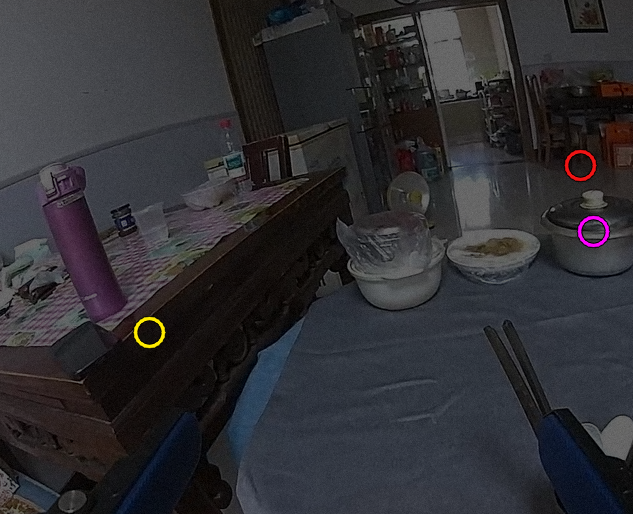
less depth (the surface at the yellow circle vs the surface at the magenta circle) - the surface at the yellow circle
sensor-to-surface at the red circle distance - 370.3 cm
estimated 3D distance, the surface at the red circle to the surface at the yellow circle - 448.5 cm
